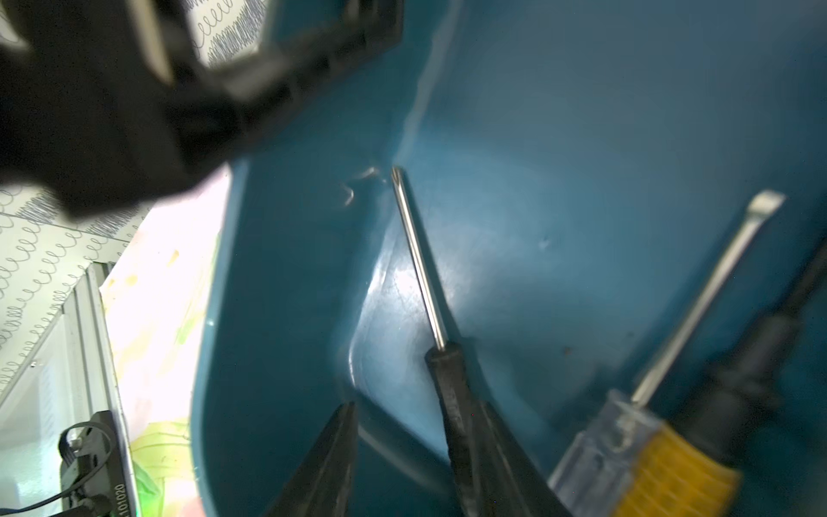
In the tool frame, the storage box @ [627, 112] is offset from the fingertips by 7.3cm right, 8.4cm up and 4.5cm forward.
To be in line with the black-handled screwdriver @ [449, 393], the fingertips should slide 1.6cm right.
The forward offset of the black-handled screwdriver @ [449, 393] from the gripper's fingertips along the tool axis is 1.9cm.
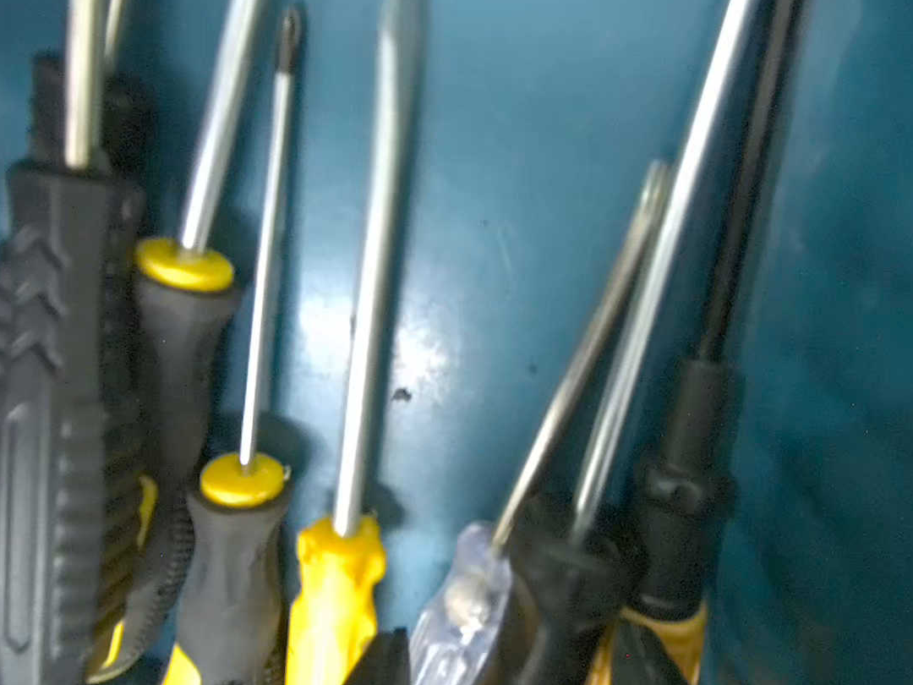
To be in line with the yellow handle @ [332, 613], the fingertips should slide 3.5cm left.
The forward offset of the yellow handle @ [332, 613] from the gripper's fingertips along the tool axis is 1.7cm.
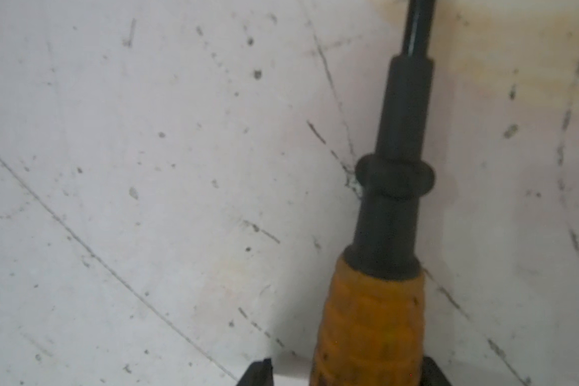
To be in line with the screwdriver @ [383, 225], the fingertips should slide 0.9cm right.
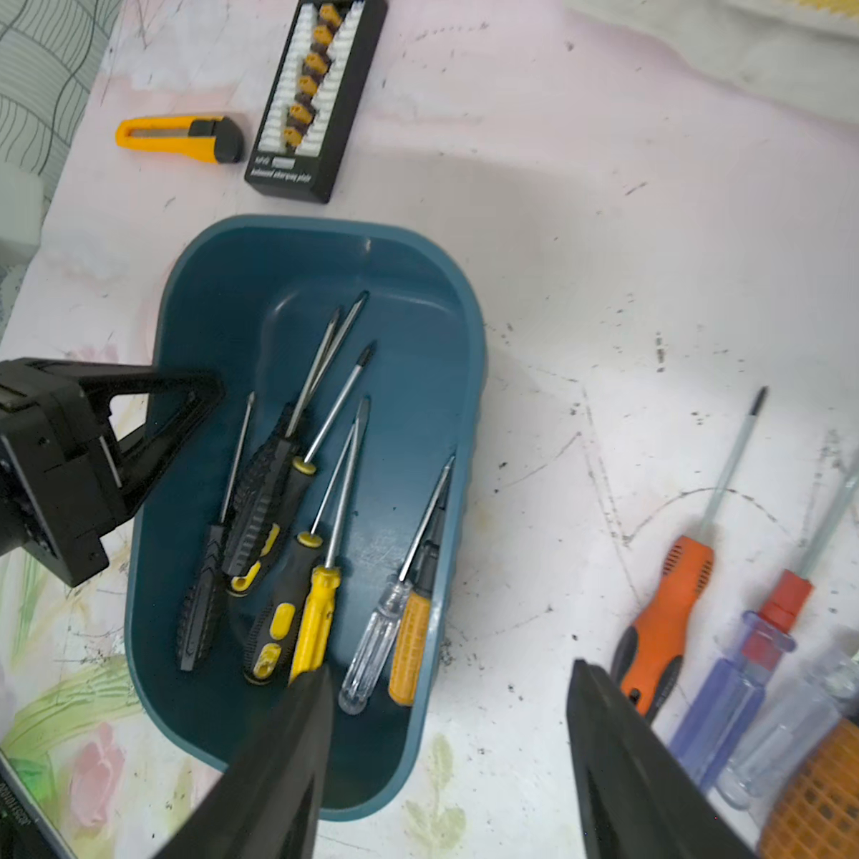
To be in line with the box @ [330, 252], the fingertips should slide 5.9cm left.
